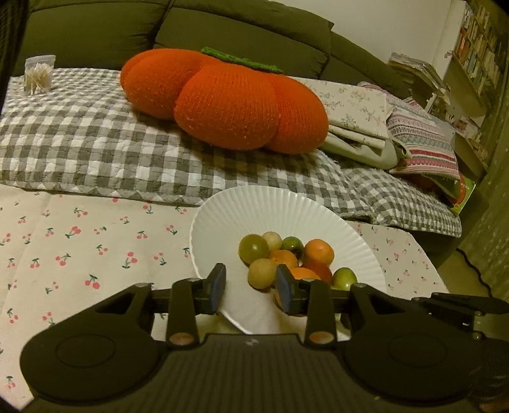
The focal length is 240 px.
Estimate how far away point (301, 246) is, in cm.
24.8
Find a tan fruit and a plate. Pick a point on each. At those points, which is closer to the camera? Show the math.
Tan fruit: at (262, 273), depth: about 19.8 cm
Plate: at (286, 206), depth: about 29.6 cm
Depths: 19.8 < 29.6
Closer to the camera: tan fruit
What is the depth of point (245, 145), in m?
0.287
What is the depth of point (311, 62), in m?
0.685
